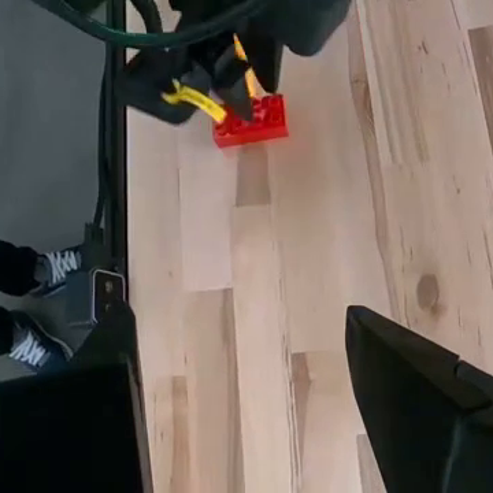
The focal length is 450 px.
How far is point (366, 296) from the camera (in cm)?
35.3
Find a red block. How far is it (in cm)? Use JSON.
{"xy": [237, 132], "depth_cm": 38.5}
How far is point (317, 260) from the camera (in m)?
0.366
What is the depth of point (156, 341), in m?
0.379
